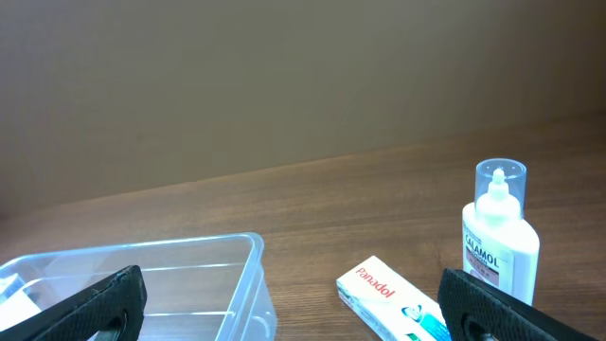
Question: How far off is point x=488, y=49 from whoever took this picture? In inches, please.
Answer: approximately 20.2 inches

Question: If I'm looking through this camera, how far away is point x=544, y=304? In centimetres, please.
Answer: approximately 25.9 centimetres

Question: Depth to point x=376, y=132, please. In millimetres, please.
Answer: approximately 598 millimetres

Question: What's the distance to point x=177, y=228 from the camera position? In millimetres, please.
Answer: approximately 513 millimetres

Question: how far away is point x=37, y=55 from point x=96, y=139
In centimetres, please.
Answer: approximately 18.3 centimetres

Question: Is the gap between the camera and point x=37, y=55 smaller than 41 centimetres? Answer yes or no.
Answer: no

